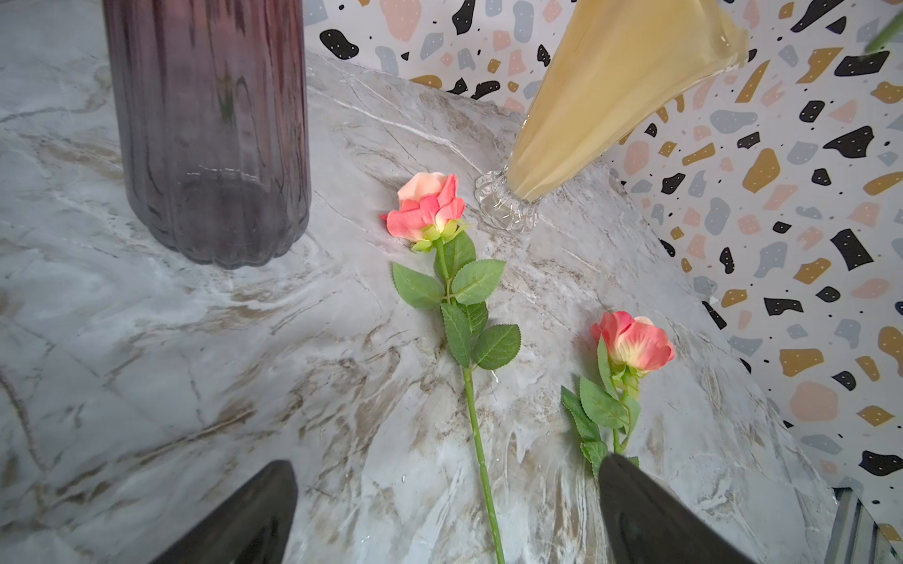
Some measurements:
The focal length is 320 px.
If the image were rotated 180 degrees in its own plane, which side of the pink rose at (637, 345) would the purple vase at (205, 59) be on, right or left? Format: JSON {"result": "right"}
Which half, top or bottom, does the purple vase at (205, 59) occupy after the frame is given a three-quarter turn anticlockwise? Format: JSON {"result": "top"}
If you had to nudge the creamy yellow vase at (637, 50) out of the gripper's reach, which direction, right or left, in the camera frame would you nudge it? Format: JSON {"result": "right"}
